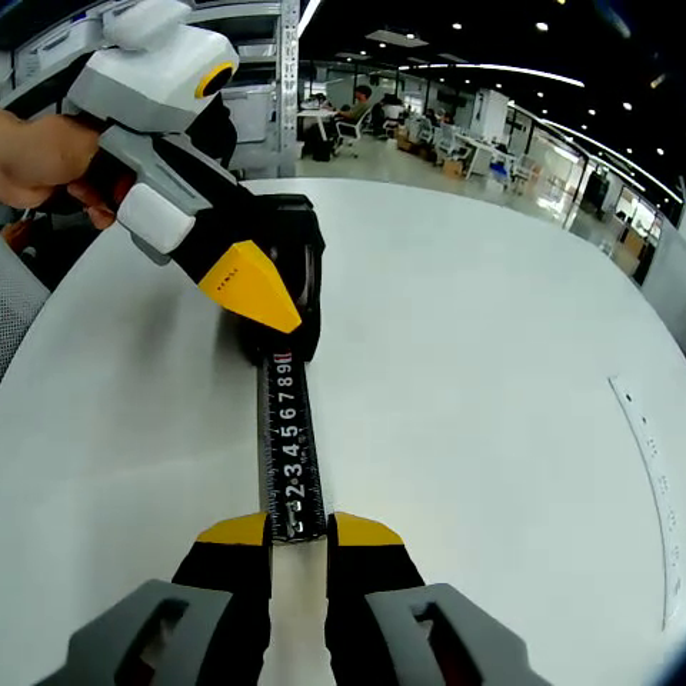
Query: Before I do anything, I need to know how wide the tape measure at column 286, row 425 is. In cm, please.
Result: It measures about 2.3 cm.
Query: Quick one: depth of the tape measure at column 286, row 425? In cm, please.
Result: The tape measure at column 286, row 425 sits about 13.7 cm away.
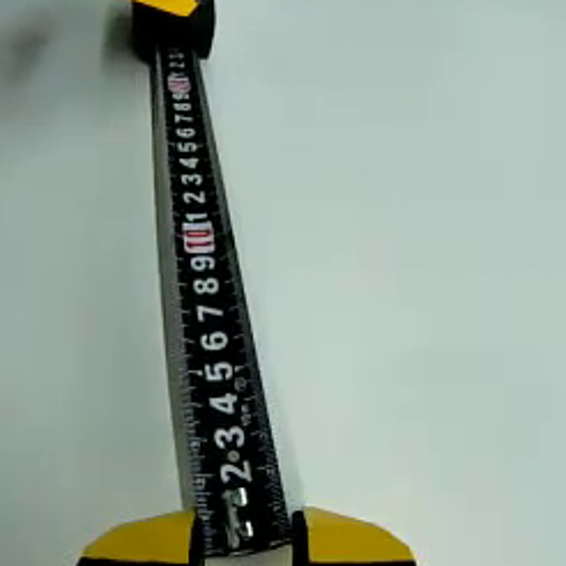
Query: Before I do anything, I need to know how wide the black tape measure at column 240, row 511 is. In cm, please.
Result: It measures about 2.5 cm.
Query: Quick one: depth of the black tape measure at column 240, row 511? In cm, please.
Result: The black tape measure at column 240, row 511 sits about 11.1 cm away.
